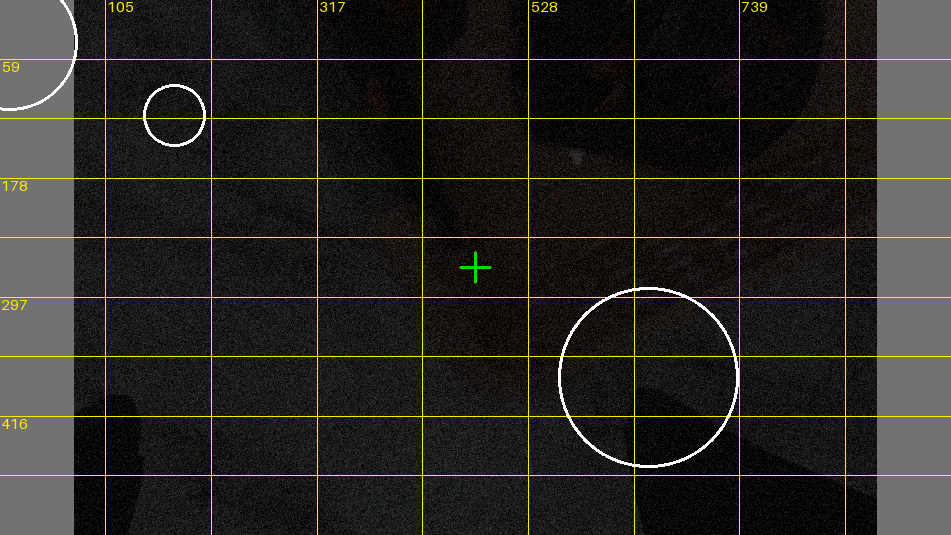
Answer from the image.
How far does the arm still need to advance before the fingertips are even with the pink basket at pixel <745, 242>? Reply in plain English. Moving straight along its axis, the tool tip reaches the level of the pink basket at pixel <745, 242> after 3.4 inches.
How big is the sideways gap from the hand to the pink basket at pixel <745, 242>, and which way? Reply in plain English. The lateral offset of the pink basket at pixel <745, 242> from the gripper fingertips is 4.1 inches right.
